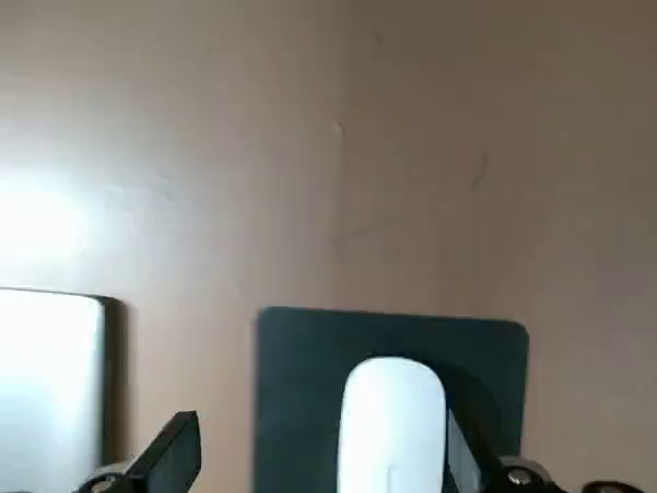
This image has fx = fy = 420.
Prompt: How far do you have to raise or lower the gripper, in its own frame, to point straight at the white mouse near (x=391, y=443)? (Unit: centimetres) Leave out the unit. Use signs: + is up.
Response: -5

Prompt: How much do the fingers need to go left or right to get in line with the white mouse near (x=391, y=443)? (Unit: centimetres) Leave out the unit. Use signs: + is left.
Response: -3

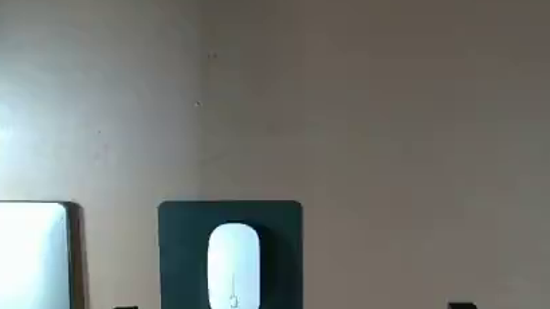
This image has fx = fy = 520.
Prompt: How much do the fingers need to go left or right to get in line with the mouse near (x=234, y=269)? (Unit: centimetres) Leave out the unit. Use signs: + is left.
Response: 9

